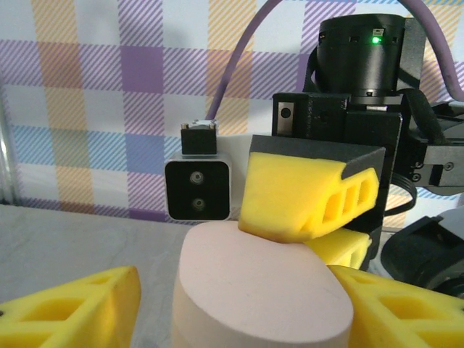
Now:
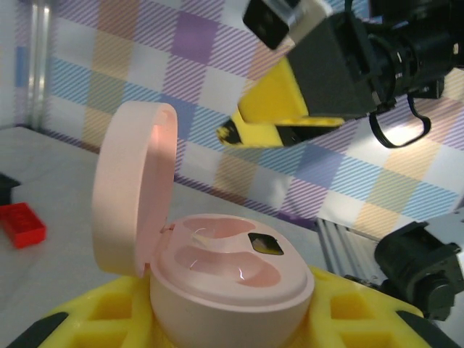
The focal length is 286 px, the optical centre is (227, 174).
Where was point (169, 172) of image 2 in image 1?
moved
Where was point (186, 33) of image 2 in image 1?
[133, 67]
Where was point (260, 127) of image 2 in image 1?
hidden
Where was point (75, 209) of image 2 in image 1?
[45, 286]
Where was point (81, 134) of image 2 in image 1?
[58, 194]
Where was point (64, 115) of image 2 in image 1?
[37, 179]
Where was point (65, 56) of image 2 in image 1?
[22, 121]
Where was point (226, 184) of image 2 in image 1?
hidden
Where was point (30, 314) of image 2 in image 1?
out of view
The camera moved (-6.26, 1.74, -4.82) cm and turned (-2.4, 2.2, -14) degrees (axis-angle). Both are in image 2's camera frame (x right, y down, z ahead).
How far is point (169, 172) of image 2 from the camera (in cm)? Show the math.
Match in image 1: it moved, so can't triangulate
Depth by eye ≈ 10.0 cm
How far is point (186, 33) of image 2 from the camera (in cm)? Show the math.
Match in image 1: (133, 67)
Lens distortion: small
Without the rotation = (133, 67) rotated by (2.4, -2.2, 14) degrees = (150, 30)
Shift in x = 150 − 186 = -36 px
Pixels from centre = 150 − 227 = -77 px
Depth = (focal length × move right − pixels from centre × move ahead) ÷ shift = (286 × (-6.26) − (-77) × (-4.82)) ÷ (-36) = (-1790.36 − 371.14) ÷ (-36) = -2161.5 ÷ (-36) = 60.0 cm
